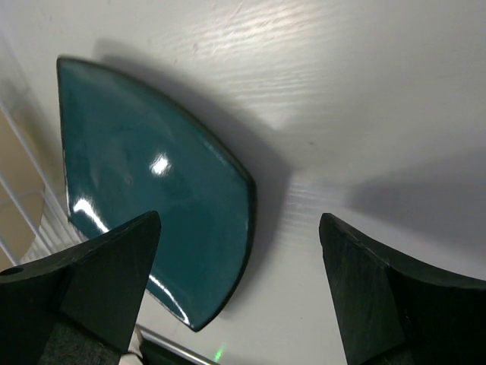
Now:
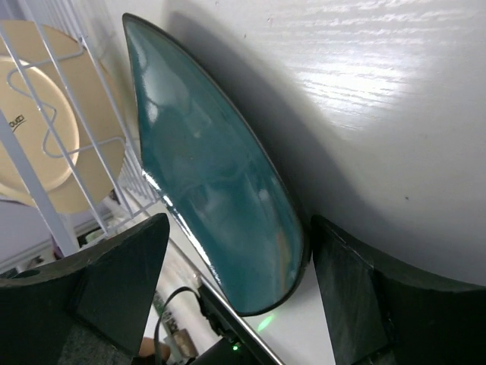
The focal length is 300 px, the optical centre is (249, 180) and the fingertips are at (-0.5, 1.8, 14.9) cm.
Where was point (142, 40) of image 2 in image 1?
[77, 78]
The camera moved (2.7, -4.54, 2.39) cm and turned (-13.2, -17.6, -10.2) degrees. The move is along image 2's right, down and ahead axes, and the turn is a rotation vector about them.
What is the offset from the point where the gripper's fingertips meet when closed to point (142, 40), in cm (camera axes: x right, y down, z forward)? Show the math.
Match in image 1: (77, 78)
Lens distortion: small
With the camera's turn undone = (77, 78) rotated by (13.2, 17.6, 10.2) degrees = (197, -12)
Parallax in x = 197 - 142 = 55 px
Pixels from centre = 197 - 249 = -52 px
Depth = (focal length · move right - pixels from centre · move ahead) / parallax = (300 · 2.7 - (-52) · 2.39) / 55 = (810 - (-124.28)) / 55 = 934.28 / 55 = 17.0 cm
Right of the camera = (x - centre x) · depth / focal length = (142 - 249) · 17.0 / 300 = -6.1 cm
Down from the camera = (y - centre y) · depth / focal length = (40 - 180) · 17.0 / 300 = -7.9 cm
From the fingertips = (right, down, depth) - fingertips = (-6.1, -7.9, 17.0) - (-0.5, 1.8, 14.9) = (-5.6, -9.7, 2.1) cm
Between the fingers? no
